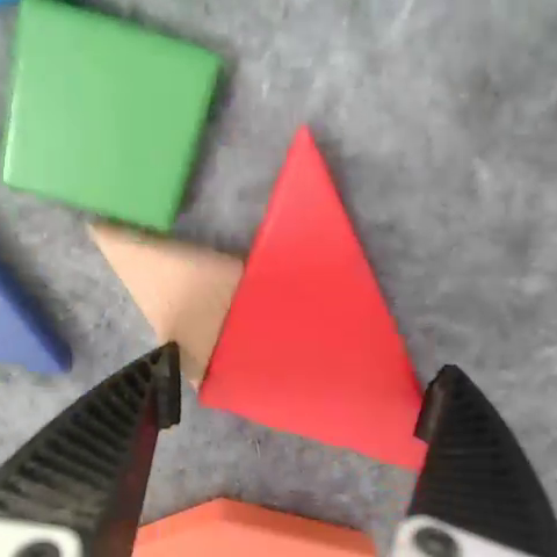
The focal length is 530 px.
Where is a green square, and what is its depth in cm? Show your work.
Position in the image: (113, 95)
Endpoints: (13, 88), (198, 142)
Apparent size = sqrt((198 - 13)^2 + (142 - 88)^2) = 193 px
Actual size: about 3.5 cm
Distance from the camera = focal length * actual size / apparent size = 530 * 3.5 / 193 = 9.6 cm
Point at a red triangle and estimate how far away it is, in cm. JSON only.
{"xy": [311, 362], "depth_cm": 11.7}
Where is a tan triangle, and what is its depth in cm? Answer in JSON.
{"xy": [180, 283], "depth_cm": 11.6}
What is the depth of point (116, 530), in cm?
8.5
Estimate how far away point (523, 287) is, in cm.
11.7
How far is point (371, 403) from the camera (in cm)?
12.0
